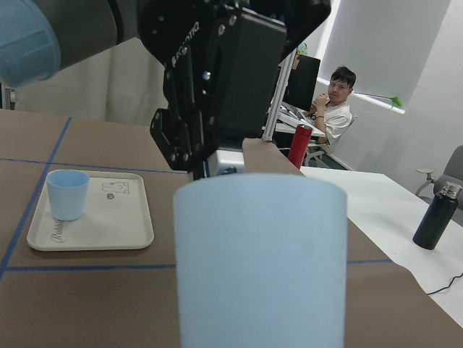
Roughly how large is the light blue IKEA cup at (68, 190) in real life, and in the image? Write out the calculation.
True size ≈ 10.5 cm
Opposite edges: (68, 170), (68, 220)
Size in pixels = 220 − 170 = 50 px
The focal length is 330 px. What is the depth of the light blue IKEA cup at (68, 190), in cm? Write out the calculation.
Depth = focal length × true size ÷ size in pixels = 330 × 10.5 ÷ 50 = 69.3 cm
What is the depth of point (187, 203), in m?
0.141
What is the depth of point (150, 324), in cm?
49.5
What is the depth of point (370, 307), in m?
0.630
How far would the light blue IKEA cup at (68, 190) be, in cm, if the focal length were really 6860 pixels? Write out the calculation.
Depth = focal length × true size ÷ size in pixels = 6860 × 10.5 ÷ 50 = 1440.6 cm
